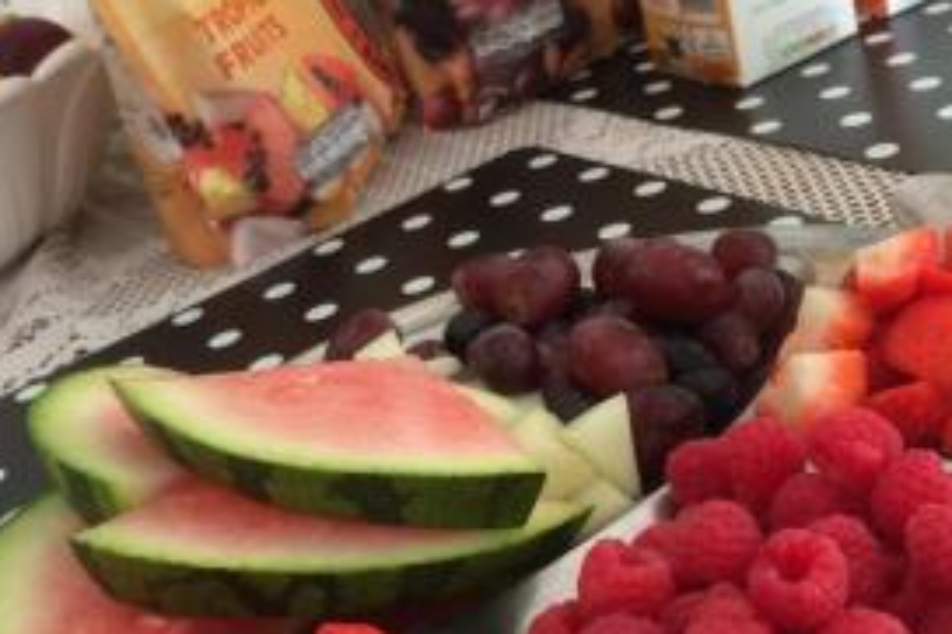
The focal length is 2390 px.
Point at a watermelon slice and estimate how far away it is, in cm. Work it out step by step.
Location: (302, 558)
Edge pixels: (78, 555), (572, 537)
Apparent span = sqrt((572 - 78)^2 + (555 - 537)^2) = 494 px
True span: about 11.9 cm
Depth = focal length * true span / apparent span = 2390 * 11.9 / 494 = 57.6 cm
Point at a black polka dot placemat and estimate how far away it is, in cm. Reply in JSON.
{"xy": [911, 85], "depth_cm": 92.0}
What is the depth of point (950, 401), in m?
0.599
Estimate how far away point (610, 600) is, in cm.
53.3
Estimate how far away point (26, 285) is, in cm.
98.8
